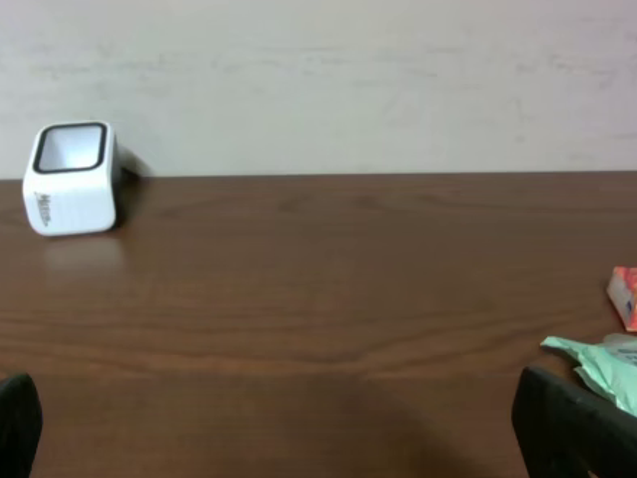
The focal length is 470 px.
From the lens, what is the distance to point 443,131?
0.612 m

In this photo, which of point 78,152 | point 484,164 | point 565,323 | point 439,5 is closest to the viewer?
point 565,323

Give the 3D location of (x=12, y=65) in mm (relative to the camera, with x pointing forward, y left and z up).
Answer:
(528, 368, 209)

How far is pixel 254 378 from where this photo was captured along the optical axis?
31.7cm

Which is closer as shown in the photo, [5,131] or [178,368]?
[178,368]

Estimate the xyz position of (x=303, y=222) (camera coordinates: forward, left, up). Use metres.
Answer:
(0.511, 0.018, 0.018)

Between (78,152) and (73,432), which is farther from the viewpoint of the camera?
(78,152)

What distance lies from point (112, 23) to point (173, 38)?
70 mm

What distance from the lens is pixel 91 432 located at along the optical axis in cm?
27.3

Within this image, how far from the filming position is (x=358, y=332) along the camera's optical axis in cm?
36.1

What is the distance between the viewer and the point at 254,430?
0.281 meters

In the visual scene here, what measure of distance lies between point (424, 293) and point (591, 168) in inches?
15.31

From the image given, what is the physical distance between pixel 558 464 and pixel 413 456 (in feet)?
0.661

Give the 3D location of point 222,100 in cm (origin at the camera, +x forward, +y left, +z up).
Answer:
(56.9, 11.9, 17.0)

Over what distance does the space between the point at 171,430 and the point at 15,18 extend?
0.504 meters

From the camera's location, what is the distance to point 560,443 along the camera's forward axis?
87 millimetres

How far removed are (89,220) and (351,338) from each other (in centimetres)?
29.4

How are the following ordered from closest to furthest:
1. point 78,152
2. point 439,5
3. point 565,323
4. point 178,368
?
1. point 178,368
2. point 565,323
3. point 78,152
4. point 439,5

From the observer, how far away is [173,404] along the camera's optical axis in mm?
294

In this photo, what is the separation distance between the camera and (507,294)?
408mm

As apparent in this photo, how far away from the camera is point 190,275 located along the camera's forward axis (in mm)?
418

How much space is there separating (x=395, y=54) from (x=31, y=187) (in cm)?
42.3

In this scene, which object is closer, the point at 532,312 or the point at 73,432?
the point at 73,432
